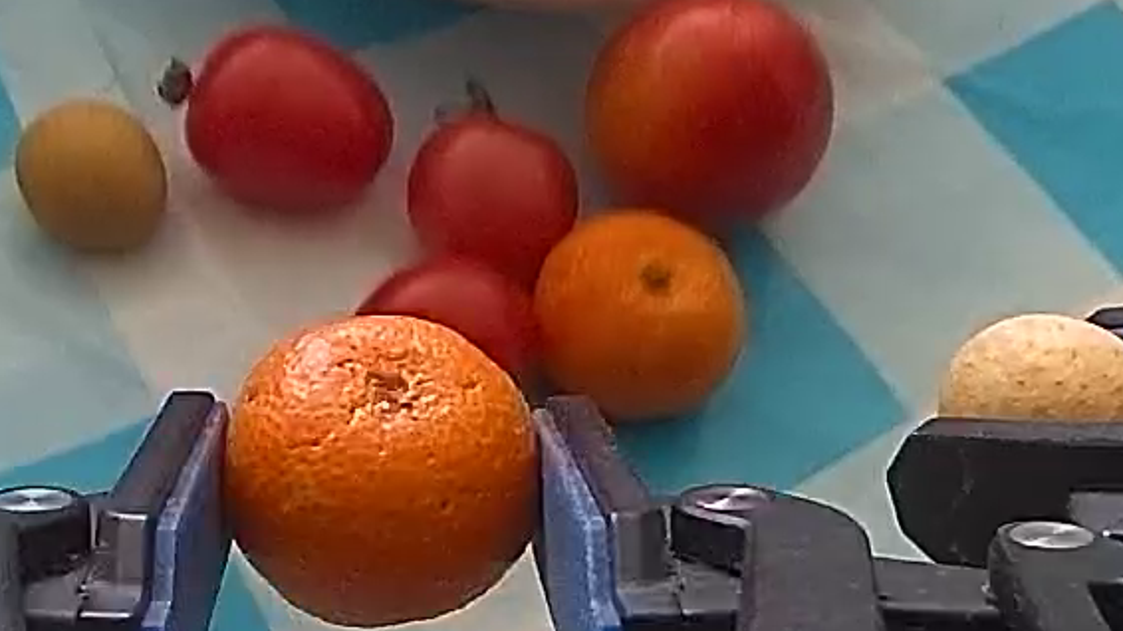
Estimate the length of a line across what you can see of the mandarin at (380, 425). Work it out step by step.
Real span: about 3.0 cm
Endpoints: (380, 316), (380, 624)
Span in pixels = 624 - 316 = 308 px
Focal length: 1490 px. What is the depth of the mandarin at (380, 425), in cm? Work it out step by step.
Depth = focal length * real span / span in pixels = 1490 * 3.0 / 308 = 14.5 cm
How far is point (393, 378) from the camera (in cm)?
13.8
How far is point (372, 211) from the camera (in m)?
0.258
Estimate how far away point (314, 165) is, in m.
0.247
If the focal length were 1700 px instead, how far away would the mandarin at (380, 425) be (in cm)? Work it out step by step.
Depth = focal length * real span / span in pixels = 1700 * 3.0 / 308 = 16.6 cm
